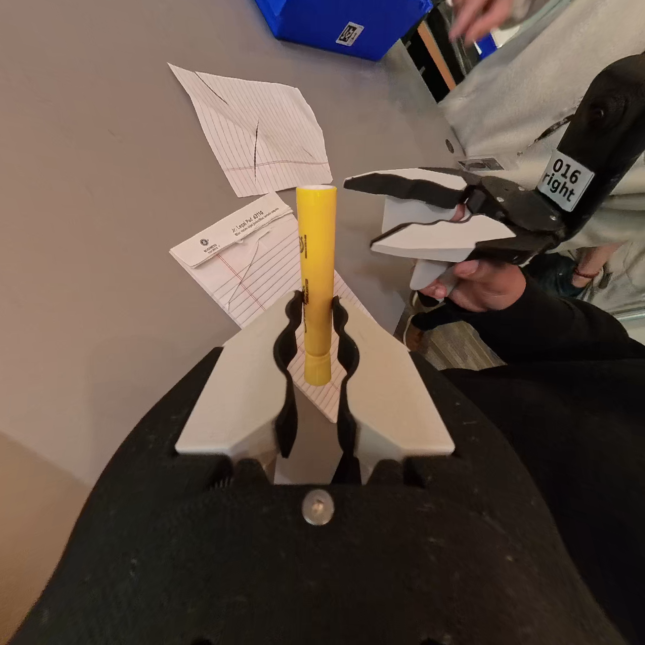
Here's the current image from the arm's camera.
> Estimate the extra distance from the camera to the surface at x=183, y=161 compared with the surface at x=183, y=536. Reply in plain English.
Just about 184 mm.
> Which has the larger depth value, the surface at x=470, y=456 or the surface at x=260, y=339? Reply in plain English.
The surface at x=260, y=339 is deeper.
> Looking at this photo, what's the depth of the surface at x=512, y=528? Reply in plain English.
It's roughly 51 mm from the lens.
